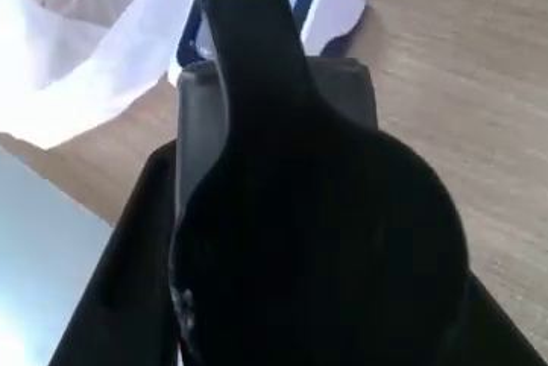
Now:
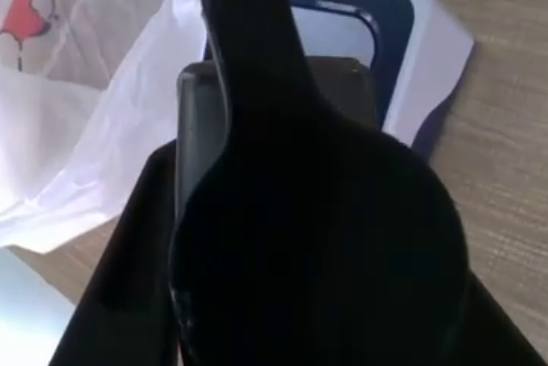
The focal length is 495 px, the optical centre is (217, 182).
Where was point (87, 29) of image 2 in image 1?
out of view
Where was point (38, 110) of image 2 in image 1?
[55, 39]
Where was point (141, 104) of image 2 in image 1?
[145, 24]
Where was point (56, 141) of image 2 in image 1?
[67, 63]
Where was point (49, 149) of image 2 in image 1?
[61, 68]
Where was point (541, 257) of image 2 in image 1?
[381, 122]
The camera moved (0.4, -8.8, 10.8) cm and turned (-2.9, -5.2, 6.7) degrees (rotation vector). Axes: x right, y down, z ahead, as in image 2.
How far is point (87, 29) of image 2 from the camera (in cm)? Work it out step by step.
Match in image 1: out of view, so can't triangulate
Depth: about 34.1 cm
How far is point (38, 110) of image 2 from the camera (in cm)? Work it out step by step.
Match in image 1: (55, 39)
Lens distortion: small
Without the rotation = (55, 39) rotated by (2.9, 5.2, -6.7) degrees = (85, 33)
Parallax in y = 33 - 110 = -77 px
Pixels from centre = 33 - 182 = -149 px
Depth = (focal length * move down - pixels from centre * move ahead) / parallax = (495 * (-8.8) - (-149) * 10.8) / (-77) = (-4356 - (-1609.2)) / (-77) = -2746.8 / (-77) = 35.7 cm
